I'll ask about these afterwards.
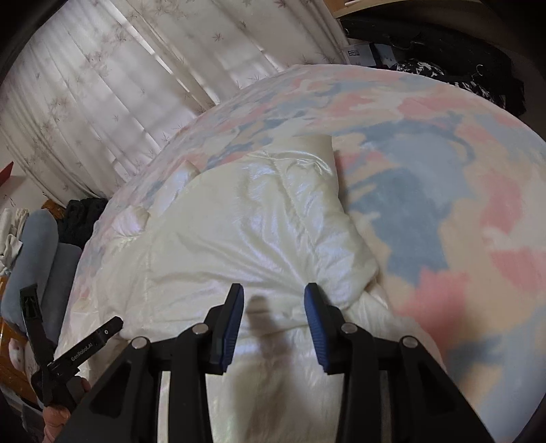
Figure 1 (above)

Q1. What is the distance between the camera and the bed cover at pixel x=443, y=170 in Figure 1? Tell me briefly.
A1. Roughly 5.6 inches from the viewpoint.

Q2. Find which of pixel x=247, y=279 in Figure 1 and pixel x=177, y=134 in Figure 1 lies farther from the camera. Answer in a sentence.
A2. Pixel x=177, y=134 in Figure 1 is deeper.

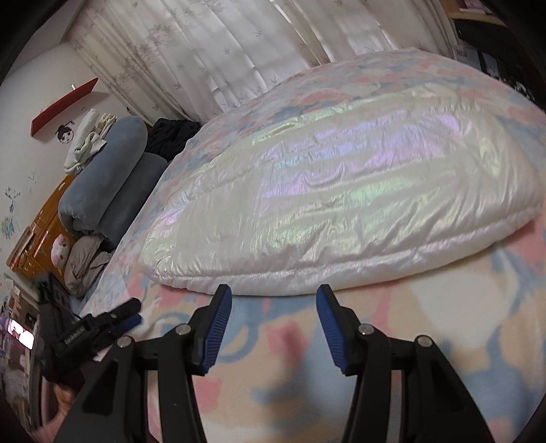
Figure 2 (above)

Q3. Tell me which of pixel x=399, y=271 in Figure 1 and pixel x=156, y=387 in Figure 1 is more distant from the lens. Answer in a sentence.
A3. Pixel x=399, y=271 in Figure 1 is deeper.

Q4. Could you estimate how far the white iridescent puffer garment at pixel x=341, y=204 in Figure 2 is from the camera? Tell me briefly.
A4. Depth: 7.3 inches.

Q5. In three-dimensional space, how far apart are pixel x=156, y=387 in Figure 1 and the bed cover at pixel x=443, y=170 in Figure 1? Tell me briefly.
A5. approx 9.9 inches

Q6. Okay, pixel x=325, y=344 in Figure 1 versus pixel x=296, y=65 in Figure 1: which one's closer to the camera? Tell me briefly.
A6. Closer: pixel x=325, y=344 in Figure 1

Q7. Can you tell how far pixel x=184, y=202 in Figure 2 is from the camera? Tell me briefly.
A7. Close to 14.2 inches.

